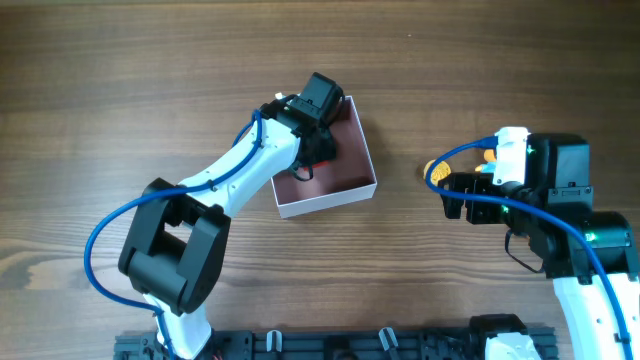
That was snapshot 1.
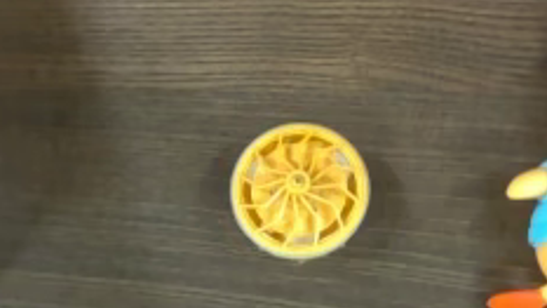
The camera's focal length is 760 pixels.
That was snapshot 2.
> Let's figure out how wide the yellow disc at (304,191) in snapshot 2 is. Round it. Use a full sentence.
The width across the yellow disc at (304,191) in snapshot 2 works out to 0.05 meters.
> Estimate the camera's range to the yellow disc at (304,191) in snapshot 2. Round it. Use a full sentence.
The yellow disc at (304,191) in snapshot 2 has a depth from the camera of 0.28 meters.
